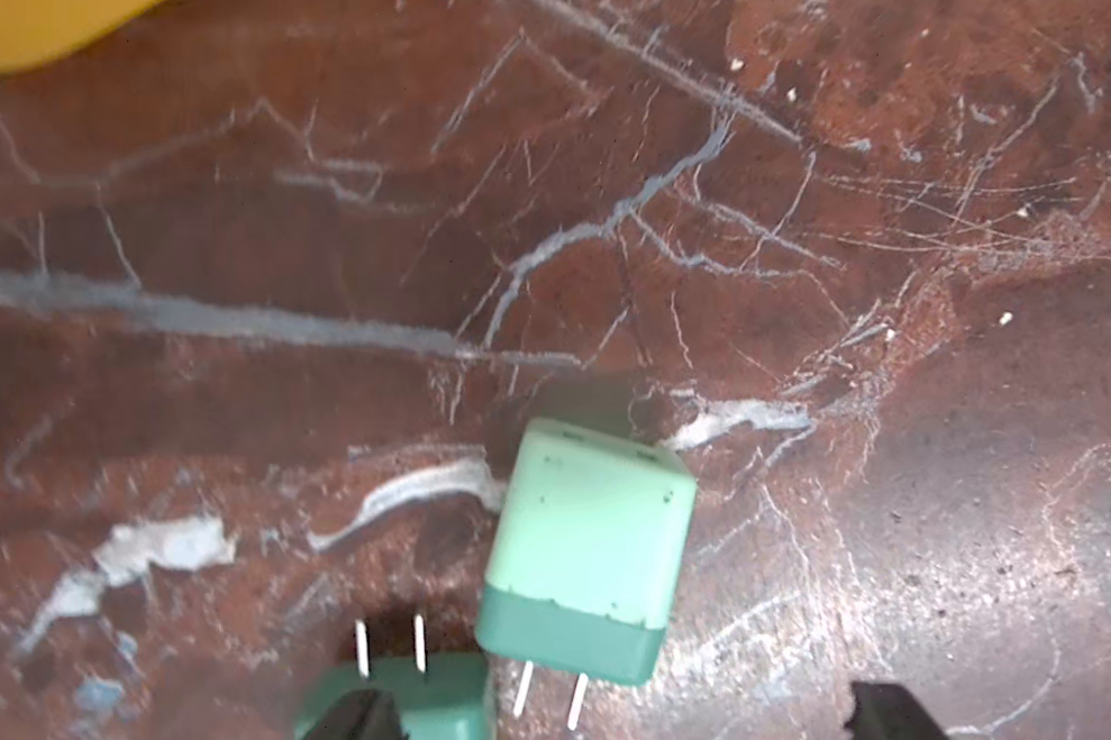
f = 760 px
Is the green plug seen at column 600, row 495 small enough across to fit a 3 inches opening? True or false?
True.
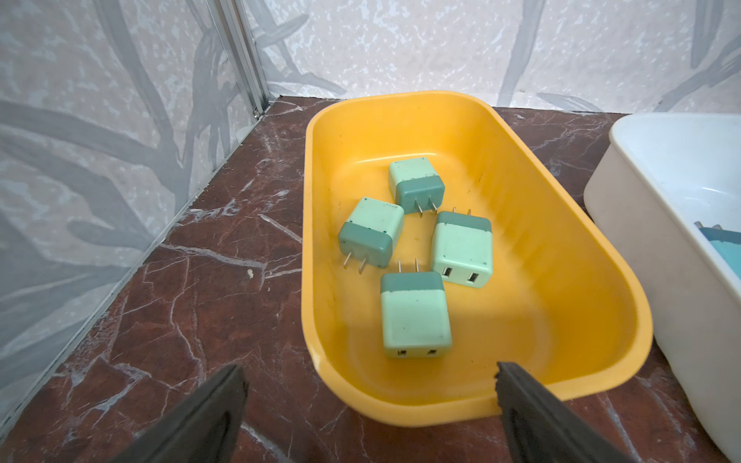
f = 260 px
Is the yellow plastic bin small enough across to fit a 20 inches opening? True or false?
True.
